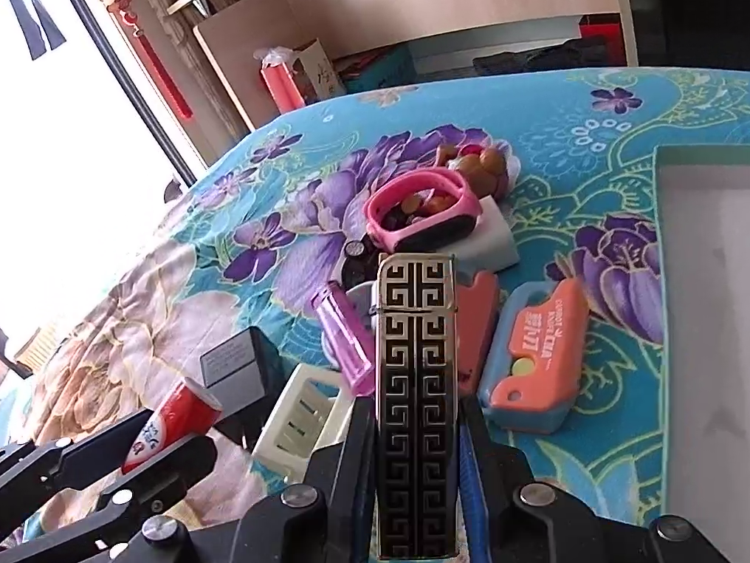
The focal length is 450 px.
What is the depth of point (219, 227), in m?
0.395
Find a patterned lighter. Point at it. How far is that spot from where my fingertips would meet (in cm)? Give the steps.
Where the fingertips would meet: pixel (414, 418), depth ≈ 12.9 cm
Patterned lighter: pixel (417, 407), depth ≈ 10.7 cm
Forward = object depth − fingertip depth = 10.7 − 12.9 = -2.2 cm
Right of the fingertips ≈ 0.1 cm
Down from the fingertips ≈ -0.9 cm
Straight-line distance = √(forward² + right² + down²) = √((-2.2)² + 0.1² + (-0.9)²) = 2.4 cm
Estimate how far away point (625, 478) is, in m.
0.149
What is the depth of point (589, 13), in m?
1.124
